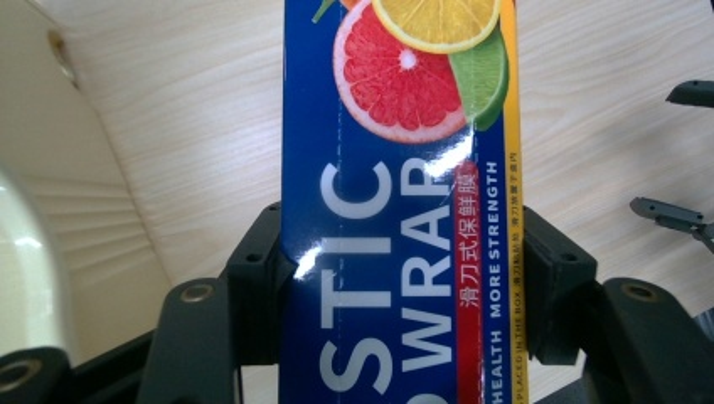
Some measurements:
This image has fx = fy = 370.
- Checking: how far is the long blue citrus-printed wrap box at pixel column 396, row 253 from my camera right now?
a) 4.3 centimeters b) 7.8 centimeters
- b
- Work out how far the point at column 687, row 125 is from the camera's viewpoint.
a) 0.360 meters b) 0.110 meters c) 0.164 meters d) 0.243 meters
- a
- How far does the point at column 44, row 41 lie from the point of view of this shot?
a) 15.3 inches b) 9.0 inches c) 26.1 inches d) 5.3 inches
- b
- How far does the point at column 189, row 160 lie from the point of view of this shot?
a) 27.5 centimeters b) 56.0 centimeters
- a
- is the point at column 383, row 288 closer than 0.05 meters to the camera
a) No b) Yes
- a
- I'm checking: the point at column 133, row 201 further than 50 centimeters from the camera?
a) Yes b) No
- b
